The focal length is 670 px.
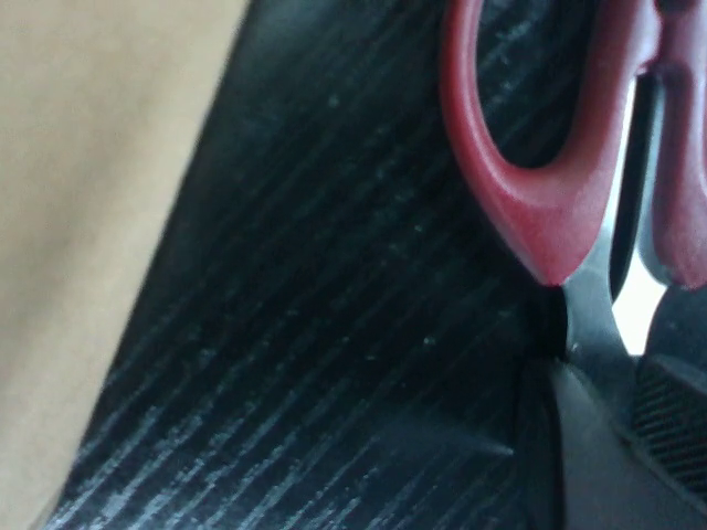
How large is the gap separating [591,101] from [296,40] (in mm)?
40

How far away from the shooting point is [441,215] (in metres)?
0.096

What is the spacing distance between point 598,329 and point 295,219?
0.045 m

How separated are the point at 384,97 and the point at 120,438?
6.9 centimetres

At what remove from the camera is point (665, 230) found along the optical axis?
3.59 inches

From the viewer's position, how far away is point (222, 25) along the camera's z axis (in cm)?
8.8

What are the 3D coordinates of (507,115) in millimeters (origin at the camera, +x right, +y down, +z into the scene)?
(22, -23, 94)

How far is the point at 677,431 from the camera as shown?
0.297 feet

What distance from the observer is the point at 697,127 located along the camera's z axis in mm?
89

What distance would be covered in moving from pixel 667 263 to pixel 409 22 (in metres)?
0.048

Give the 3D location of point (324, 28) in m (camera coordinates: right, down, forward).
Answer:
(-0.003, -0.034, 0.090)

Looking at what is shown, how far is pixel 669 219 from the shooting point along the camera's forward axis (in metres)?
0.091

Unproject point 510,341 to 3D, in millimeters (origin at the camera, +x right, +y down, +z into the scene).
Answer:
(25, 9, 102)

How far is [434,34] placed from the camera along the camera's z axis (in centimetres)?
9.1

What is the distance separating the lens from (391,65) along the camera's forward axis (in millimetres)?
91

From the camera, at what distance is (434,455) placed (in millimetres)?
109
